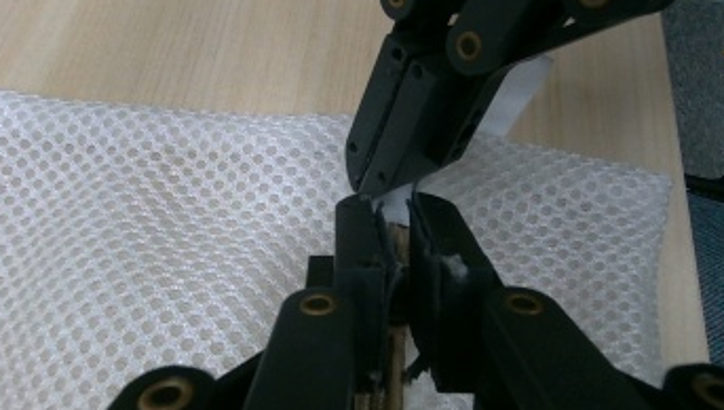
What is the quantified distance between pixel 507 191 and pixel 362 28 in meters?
0.07

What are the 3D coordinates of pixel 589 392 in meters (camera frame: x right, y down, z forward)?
(0.025, 0.020, 0.050)

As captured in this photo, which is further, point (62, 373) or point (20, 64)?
point (20, 64)

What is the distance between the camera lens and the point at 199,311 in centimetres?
10.8

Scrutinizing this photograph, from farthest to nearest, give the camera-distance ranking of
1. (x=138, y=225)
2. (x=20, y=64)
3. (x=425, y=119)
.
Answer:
(x=20, y=64) → (x=138, y=225) → (x=425, y=119)

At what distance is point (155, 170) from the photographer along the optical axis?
0.12 m

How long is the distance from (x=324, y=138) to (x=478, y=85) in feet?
0.16

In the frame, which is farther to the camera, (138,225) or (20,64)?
(20,64)

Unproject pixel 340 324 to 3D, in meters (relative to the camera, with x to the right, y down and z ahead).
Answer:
(-0.003, 0.016, 0.062)

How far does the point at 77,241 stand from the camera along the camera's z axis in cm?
11.4

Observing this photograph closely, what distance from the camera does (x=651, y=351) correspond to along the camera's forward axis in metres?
0.11

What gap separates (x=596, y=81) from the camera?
13.7 centimetres

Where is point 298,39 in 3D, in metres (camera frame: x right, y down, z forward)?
(-0.020, -0.053, 0.146)

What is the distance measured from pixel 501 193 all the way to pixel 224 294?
0.07 metres

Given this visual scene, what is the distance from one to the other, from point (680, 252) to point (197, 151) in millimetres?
130

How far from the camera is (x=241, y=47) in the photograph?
0.14m

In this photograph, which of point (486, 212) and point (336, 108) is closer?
point (486, 212)

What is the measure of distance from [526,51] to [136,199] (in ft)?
0.33

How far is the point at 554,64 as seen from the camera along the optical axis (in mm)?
138

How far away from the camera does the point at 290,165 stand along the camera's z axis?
0.12 meters

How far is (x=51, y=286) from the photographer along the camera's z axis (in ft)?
0.36

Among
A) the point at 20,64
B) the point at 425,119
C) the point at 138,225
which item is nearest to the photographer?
the point at 425,119

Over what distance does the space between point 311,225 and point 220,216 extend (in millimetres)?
24
